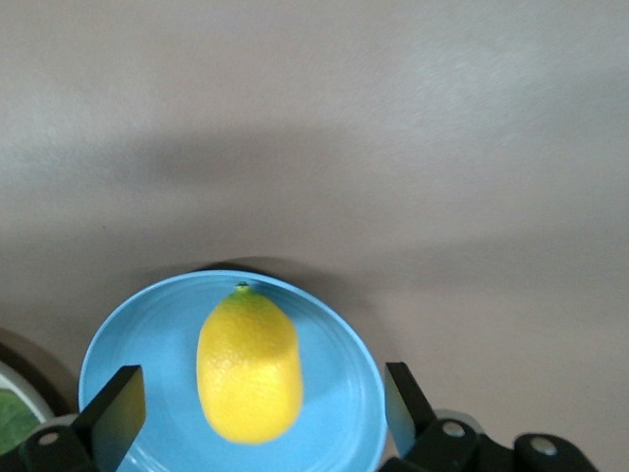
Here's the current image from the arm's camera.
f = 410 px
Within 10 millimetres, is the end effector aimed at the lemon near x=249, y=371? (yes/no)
no

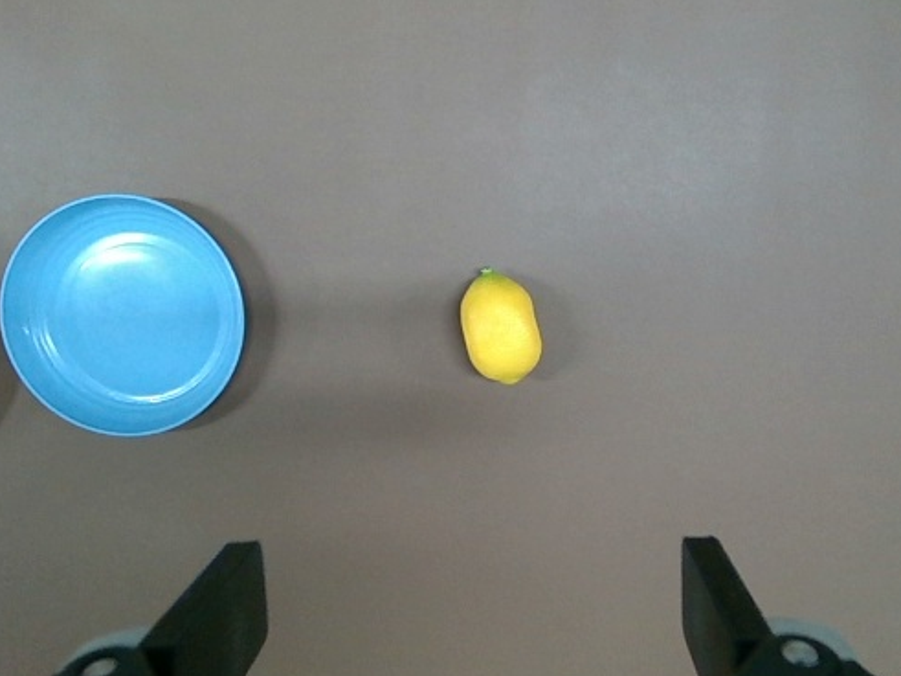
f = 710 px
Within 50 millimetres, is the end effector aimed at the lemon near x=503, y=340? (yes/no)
yes

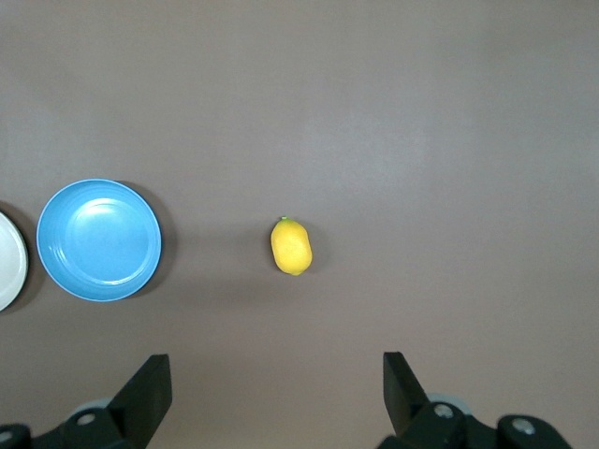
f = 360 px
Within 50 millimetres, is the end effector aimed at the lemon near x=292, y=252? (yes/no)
yes

